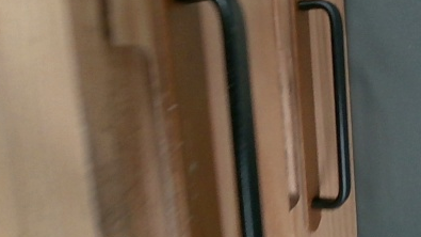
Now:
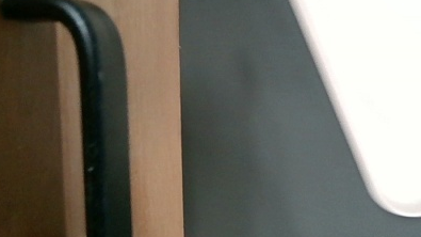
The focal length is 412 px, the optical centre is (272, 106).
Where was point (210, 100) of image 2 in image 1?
[387, 64]
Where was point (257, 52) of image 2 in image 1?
out of view
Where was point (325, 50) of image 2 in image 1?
out of view
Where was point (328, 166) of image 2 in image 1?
out of view
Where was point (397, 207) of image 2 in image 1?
out of view
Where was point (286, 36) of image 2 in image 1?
out of view
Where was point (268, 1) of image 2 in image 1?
out of view
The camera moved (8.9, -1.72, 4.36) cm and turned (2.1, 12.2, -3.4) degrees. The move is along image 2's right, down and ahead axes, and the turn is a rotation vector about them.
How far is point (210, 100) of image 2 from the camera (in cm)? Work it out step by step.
Same point in image 1: (387, 64)
Lens distortion: small
Corrected for the turn = (387, 64) rotated by (-2.1, -12.2, 3.4) degrees = (298, 85)
Shift in x = 298 - 210 = 88 px
Pixels from centre = 298 - 272 = 26 px
Depth = (focal length · move right - pixels from centre · move ahead) / shift = (412 · 8.9 - 26 · 4.36) / 88 = (3666.8 - 113.36) / 88 = 3553.44 / 88 = 40.4 cm
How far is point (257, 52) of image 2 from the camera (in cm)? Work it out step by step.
Same point in image 1: out of view, so can't triangulate
Depth by eye ≈ 38.3 cm
